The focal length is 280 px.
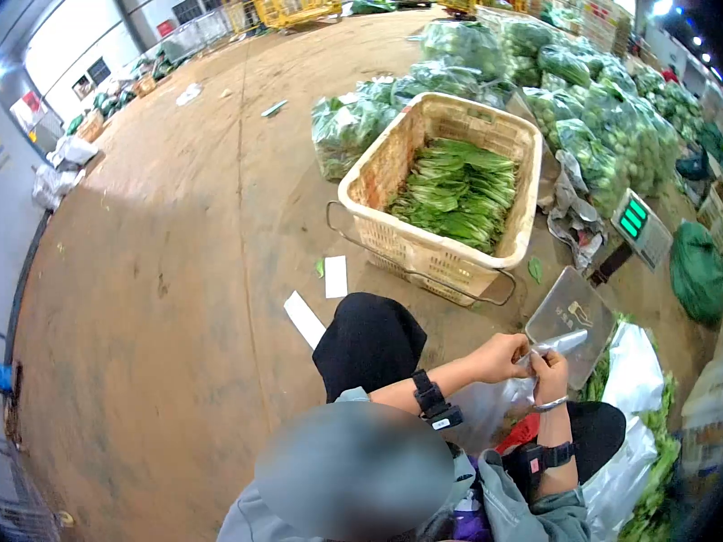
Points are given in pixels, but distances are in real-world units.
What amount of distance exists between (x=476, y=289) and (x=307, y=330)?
526 millimetres

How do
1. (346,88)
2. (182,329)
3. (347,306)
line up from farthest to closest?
1. (346,88)
2. (182,329)
3. (347,306)

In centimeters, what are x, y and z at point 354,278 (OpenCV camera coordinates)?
(-2.4, 2.6, 96.0)

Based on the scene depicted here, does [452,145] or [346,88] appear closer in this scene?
[452,145]

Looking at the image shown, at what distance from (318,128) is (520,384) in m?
1.084

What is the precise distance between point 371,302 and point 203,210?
1.158 m

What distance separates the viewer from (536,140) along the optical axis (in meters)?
0.721

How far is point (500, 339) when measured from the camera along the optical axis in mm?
359

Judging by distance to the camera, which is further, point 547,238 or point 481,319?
point 547,238

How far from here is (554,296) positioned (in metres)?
0.754

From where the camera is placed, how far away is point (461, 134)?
3.161 feet

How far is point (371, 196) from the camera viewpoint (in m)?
0.839

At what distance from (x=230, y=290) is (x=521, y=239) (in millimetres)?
970

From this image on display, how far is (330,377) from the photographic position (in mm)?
445

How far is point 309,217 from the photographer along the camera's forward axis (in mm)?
1106

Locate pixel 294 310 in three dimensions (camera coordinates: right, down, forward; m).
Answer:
(-0.222, 0.133, 0.907)

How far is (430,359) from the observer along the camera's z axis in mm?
801

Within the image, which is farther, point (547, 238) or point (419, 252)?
point (547, 238)

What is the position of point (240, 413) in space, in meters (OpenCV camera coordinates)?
(-0.391, 0.474, 0.764)

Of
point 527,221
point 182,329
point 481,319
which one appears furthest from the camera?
point 182,329

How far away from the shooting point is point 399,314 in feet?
1.565

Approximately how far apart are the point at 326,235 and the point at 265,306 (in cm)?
35.1

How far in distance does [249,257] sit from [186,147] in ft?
4.510
